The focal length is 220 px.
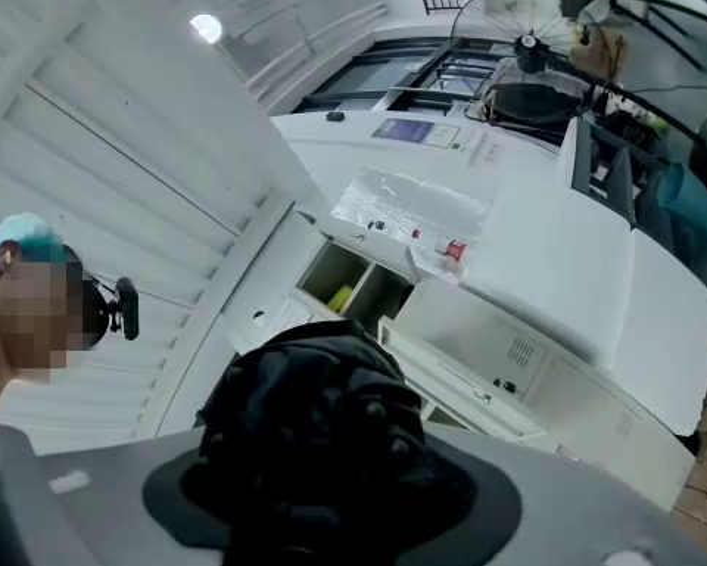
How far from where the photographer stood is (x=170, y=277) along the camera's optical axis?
4.342 ft

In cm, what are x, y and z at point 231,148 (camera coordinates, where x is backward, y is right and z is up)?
(-130.0, -79.8, 94.8)

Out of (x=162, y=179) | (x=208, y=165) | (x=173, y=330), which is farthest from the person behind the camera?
(x=173, y=330)

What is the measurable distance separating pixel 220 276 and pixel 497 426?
6.113 ft

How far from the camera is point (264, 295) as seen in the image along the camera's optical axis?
1.504 metres

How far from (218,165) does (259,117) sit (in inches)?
17.33

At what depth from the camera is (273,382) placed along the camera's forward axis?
7.6cm

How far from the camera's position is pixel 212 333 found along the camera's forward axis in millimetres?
1498

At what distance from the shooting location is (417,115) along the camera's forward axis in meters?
1.757

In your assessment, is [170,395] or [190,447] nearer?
[190,447]

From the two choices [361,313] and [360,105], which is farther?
[360,105]

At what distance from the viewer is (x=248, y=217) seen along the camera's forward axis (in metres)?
1.668

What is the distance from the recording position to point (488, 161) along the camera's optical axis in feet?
4.492

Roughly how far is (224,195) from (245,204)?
185 millimetres

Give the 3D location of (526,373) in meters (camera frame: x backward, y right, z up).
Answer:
(-0.523, 0.496, -0.238)

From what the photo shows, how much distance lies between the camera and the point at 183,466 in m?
0.047

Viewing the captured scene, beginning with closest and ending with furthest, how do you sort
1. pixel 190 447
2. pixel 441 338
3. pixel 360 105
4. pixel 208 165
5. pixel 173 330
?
pixel 190 447, pixel 441 338, pixel 208 165, pixel 173 330, pixel 360 105

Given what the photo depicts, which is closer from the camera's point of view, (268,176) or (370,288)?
(370,288)

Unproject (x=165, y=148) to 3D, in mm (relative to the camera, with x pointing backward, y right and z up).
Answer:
(-991, -1093, 861)

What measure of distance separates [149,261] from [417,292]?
1.651 metres

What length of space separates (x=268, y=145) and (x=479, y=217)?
1303 millimetres

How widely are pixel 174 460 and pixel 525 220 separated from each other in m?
0.907

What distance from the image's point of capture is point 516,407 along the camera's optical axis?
33.8cm
